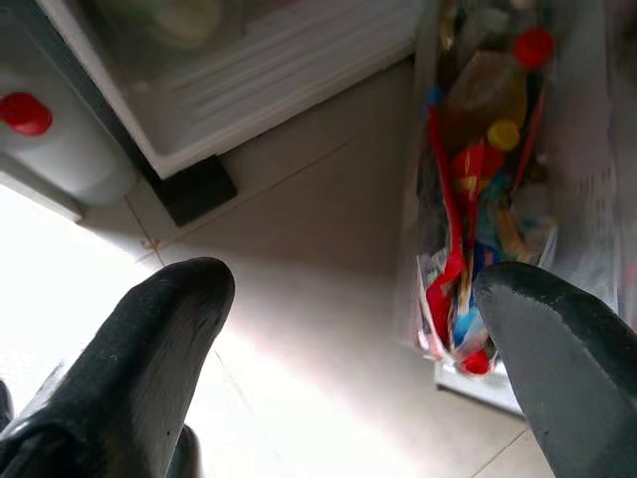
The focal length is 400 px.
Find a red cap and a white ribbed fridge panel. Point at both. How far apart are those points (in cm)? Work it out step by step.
Red cap: at (27, 112), depth ≈ 40.2 cm
White ribbed fridge panel: at (270, 70), depth ≈ 60.5 cm
Difference across the image ≈ 25.5 cm
Depth difference = 60.5 − 40.2 = 20.3 cm
Total distance = √(difference across the image² + depth difference²) = √(25.5² + 20.3²) = 32.6 cm
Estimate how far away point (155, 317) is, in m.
0.067
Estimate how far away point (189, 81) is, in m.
0.578
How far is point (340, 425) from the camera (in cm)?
61.7
